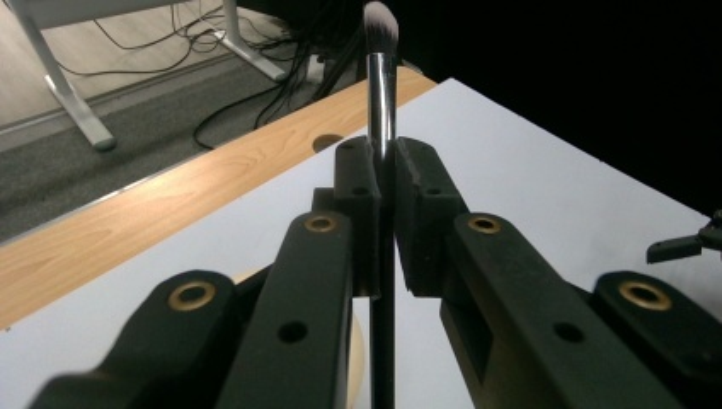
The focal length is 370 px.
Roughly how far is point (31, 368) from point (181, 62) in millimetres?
1780

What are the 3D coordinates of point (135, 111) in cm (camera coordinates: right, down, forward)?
(-89.8, -37.0, 146.0)

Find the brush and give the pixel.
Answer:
(380, 128)

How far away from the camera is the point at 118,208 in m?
0.38

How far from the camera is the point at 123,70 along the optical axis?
5.349ft

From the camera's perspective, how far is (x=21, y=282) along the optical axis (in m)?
0.31

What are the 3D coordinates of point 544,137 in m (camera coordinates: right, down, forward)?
(0.251, -0.093, 0.506)

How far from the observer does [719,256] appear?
0.40m

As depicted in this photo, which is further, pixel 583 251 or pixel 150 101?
pixel 150 101

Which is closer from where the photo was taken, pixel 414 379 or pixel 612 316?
pixel 612 316

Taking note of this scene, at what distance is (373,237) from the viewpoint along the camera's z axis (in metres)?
0.09

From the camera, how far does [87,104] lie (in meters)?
1.44

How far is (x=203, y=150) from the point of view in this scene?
1.36 m

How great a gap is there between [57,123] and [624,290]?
1779 mm

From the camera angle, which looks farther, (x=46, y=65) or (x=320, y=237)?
(x=46, y=65)

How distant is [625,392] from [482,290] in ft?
0.08

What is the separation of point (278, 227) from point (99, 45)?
77.25 inches

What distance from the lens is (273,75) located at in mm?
1690
